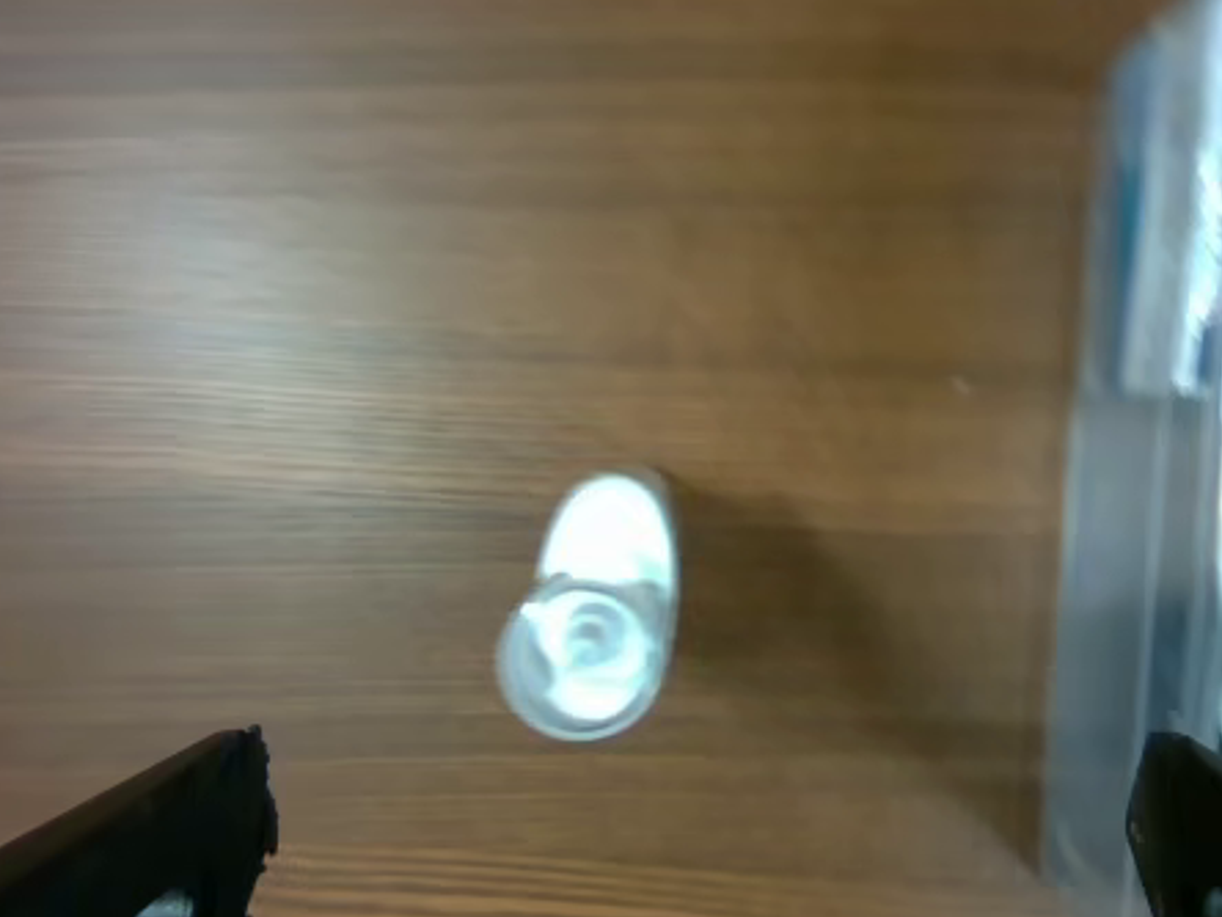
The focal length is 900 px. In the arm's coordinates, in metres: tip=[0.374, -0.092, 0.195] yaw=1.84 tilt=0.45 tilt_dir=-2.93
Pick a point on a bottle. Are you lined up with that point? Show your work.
Bottle: pixel (590, 615)
Spot straight below the gripper: (687, 555)
Error right in the image ≈ -0.019 m
Error up in the image ≈ 0.004 m
Image right, in the arm's axes = (cos(yaw), sin(yaw)) = (cos(1.84), sin(1.84)) = (-0.266, 0.964)
Image up, in the arm's axes = (-sin(yaw), cos(yaw)) = (-0.964, -0.266)
Move = error right · image right + error up · image up = -0.019 · (-0.266, 0.964) + 0.004 · (-0.964, -0.266) = (0.001, -0.019) m
Goal = tip + move = (0.374, -0.092) + (0.001, -0.019) = (0.375, -0.111) m
Length of the move = √(0.001² + (-0.019)²) = 0.019 m
Lined up (within 0.02 m)? 0.019 < 0.02, so yes
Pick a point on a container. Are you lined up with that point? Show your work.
Container: pixel (1116, 543)
Spot straight below the gripper: (687, 555)
Error right in the image ≈ 0.148 m
Error up in the image ≈ 0.005 m
Image right, in the arm's axes = (cos(yaw), sin(yaw)) = (cos(1.84), sin(1.84)) = (-0.266, 0.964)
Image up, in the arm's axes = (-sin(yaw), cos(yaw)) = (-0.964, -0.266)
Move = error right · image right + error up · image up = 0.148 · (-0.266, 0.964) + 0.005 · (-0.964, -0.266) = (-0.044, 0.141) m
Goal = tip + move = (0.374, -0.092) + (-0.044, 0.141) = (0.330, 0.049) m
Length of the move = √((-0.044)² + 0.141²) = 0.148 m
Lined up (within 0.02 m)? 0.148 ≥ 0.02, so no
